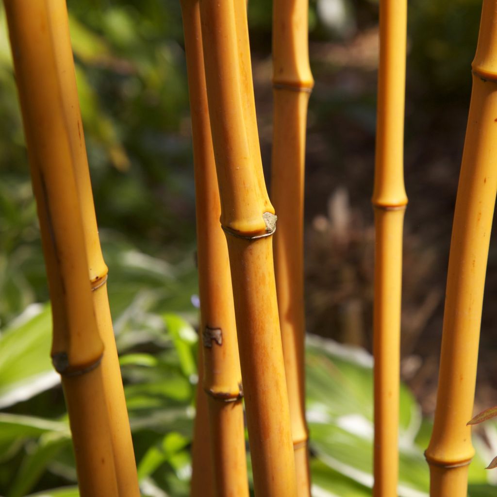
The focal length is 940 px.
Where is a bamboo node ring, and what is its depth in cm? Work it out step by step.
Pixel: (269, 228)
Edges: (226, 234), (275, 223)
Apparent size = sqrt((275 - 226)**2 + (234 - 223)**2) = 50 px
Physical size ~ 2.8 cm
Distance = focal length * physical size / apparent size = 940 * 2.8 / 50 = 52.6 cm
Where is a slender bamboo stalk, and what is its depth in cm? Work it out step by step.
Pixel: (212, 285)
Edges: (188, 0), (233, 494)
Apparent size = sqrt((233 - 188)**2 + (494 - 0)**2) = 496 px
Physical size ~ 31.6 cm
Distance = focal length * physical size / apparent size = 940 * 31.6 / 496 = 59.9 cm
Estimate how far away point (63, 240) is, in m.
0.469
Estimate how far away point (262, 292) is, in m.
0.536
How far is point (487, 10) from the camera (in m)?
0.537
